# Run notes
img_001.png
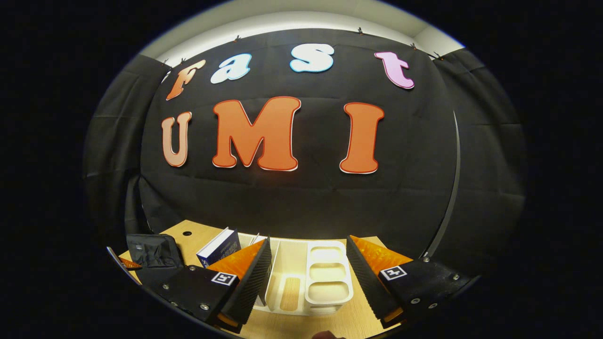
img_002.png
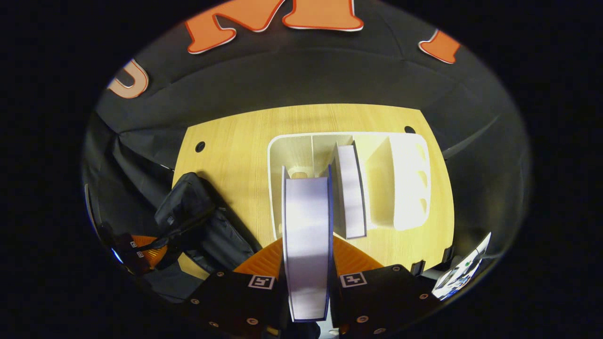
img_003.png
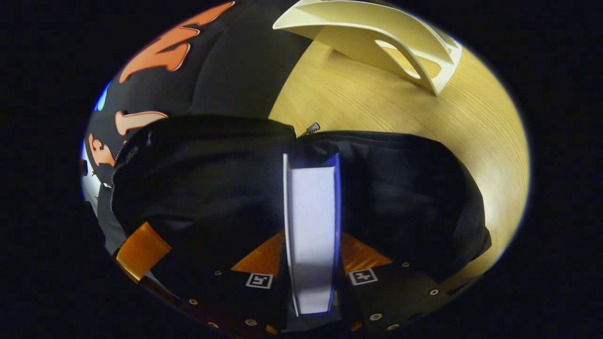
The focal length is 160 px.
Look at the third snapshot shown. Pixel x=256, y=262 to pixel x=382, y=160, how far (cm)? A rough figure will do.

19 centimetres

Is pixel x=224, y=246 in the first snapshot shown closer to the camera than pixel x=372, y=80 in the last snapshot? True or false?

false

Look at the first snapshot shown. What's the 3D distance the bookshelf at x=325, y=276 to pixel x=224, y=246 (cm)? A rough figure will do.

24 centimetres

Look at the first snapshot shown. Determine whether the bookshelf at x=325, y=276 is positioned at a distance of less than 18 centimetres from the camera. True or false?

false

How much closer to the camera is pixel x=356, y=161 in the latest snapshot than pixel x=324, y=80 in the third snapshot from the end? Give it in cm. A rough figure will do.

27 centimetres

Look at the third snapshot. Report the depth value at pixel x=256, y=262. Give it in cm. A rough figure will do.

9 centimetres

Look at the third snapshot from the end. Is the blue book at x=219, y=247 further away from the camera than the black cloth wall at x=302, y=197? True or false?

false

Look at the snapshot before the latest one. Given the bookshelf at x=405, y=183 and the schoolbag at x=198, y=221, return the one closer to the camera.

the bookshelf

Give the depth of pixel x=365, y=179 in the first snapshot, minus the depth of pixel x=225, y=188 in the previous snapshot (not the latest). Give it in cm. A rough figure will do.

11 centimetres

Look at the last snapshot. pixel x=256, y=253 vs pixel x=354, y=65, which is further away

pixel x=354, y=65

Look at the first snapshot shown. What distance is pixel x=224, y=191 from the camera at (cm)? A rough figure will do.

58 centimetres

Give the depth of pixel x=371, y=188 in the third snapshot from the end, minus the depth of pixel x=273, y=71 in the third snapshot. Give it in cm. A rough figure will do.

16 centimetres

